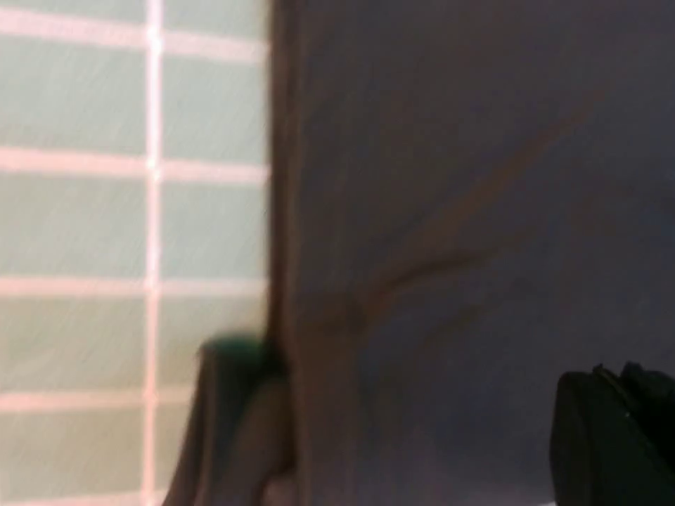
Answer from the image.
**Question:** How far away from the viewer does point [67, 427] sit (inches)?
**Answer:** About 8.2in.

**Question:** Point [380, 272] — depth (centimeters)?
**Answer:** About 22.5cm.

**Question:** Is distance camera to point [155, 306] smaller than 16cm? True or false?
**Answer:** False.

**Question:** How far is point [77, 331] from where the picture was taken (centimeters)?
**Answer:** About 20.1cm.

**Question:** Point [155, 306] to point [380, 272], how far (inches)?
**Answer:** About 3.0in.

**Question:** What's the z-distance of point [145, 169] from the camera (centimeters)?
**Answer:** About 19.5cm.

